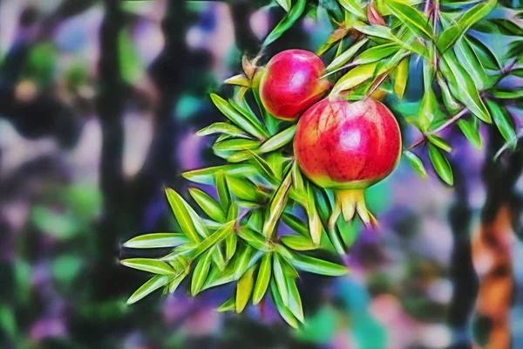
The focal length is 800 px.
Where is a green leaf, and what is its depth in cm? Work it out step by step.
Pixel: (213, 170)
Edge pixels: (183, 176), (255, 168)
Size in the image = √((255 − 183)² + (176 − 168)²) = 72 px
True size ≈ 5.1 cm
Depth = focal length × true size / size in the image = 800 × 5.1 / 72 = 56.7 cm
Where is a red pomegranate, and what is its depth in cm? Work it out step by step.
Pixel: (348, 150)
Edge pixels: (343, 99), (352, 217)
Size in the image = √((352 − 343)² + (217 − 99)²) = 118 px
True size ≈ 7.7 cm
Depth = focal length × true size / size in the image = 800 × 7.7 / 118 = 52.2 cm
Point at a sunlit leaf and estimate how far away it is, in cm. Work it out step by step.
Pixel: (156, 241)
Edge pixels: (124, 243), (186, 238)
Size in the image = √((186 − 124)² + (243 − 238)²) = 62 px
True size ≈ 4.4 cm
Depth = focal length × true size / size in the image = 800 × 4.4 / 62 = 56.8 cm
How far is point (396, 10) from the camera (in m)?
0.521
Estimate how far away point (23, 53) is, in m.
0.575
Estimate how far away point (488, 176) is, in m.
0.543
